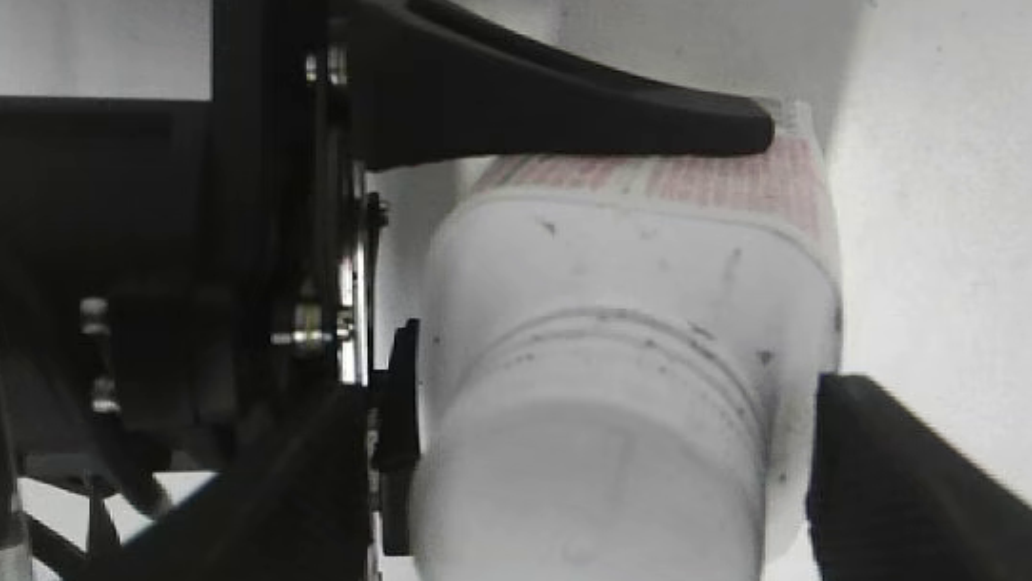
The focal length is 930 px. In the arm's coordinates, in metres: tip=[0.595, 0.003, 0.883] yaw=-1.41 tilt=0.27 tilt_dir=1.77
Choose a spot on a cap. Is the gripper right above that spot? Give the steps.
Cap: at (598, 543)
Where the gripper would land: (591, 447)
Error right in the picture ≈ 0.006 m
Error up in the picture ≈ 0.005 m (measured in the arm's xy plane; from this camera angle, the point appears below the landing spot)
Picture right, in the arm's axes = (cos(yaw), sin(yaw)) = (cos(-1.41), sin(-1.41)) = (0.160, -0.987)
Picture up, in the arm's axes = (-sin(yaw), cos(yaw)) = (0.987, 0.160)
Move = error right * picture right + error up * picture up = 0.006 * (0.160, -0.987) + 0.005 * (0.987, 0.160) = (0.006, -0.005) m
Goal = tip + move = (0.595, 0.003) + (0.006, -0.005) = (0.601, -0.002) m
Distance to move = sqrt(0.006^2 + (-0.005)^2) = 0.008 m
Lined up (within 0.02 m)? 0.008 < 0.02, so yes
